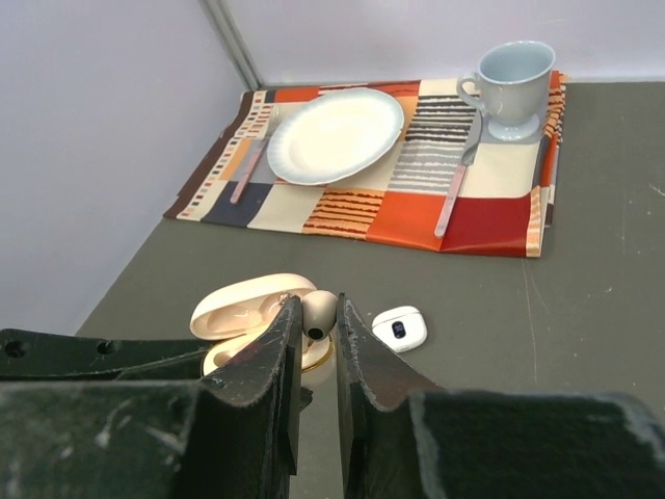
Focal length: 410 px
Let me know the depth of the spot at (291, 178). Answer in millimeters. Around 567 mm.
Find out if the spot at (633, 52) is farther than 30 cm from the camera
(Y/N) Y.
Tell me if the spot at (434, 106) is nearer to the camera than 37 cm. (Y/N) N.
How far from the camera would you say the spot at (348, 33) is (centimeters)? Around 69.4 cm.
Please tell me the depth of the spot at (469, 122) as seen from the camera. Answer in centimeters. Around 57.9 cm.
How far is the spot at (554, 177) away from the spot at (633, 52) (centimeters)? Around 23.5 cm.
